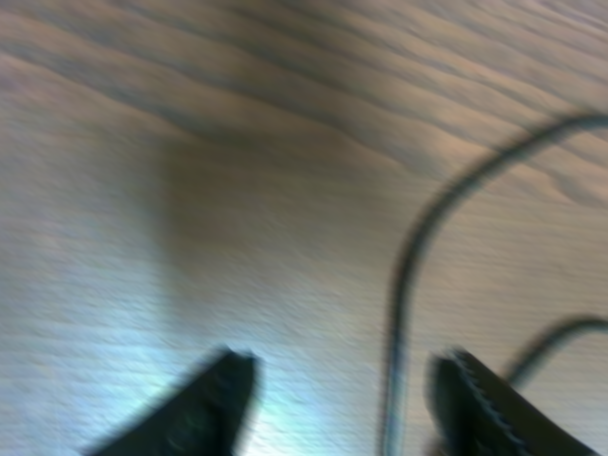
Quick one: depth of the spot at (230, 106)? I'd estimate 15.9 cm.
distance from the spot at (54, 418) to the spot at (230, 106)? The distance is about 12.7 cm.
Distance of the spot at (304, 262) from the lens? Around 16.6 cm.
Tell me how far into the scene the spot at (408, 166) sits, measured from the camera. Maybe 17.4 cm.
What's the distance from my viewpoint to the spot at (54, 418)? About 15.1 cm.
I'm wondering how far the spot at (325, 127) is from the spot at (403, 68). ~4.4 cm
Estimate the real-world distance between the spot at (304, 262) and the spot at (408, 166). roughly 6.1 cm
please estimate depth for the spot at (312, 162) Roughly 16.6 cm from the viewpoint.
